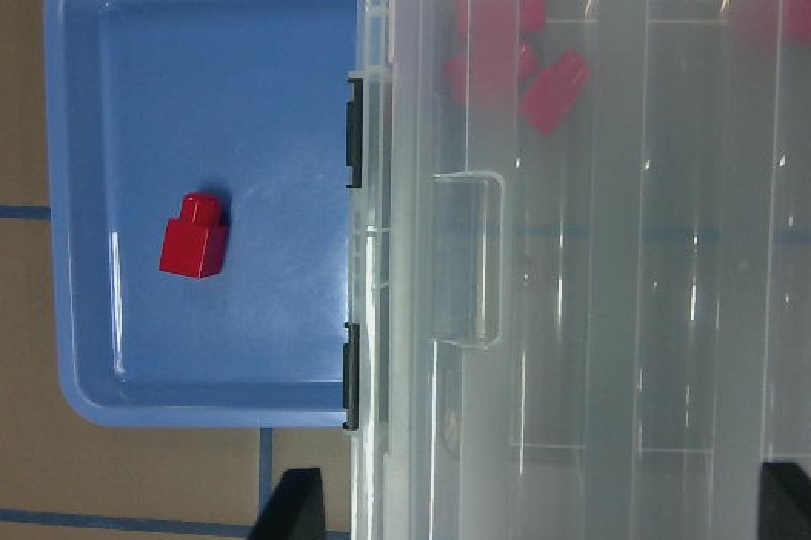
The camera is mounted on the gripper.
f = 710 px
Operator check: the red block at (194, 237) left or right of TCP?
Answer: left
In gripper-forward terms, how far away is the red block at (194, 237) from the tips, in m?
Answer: 0.334
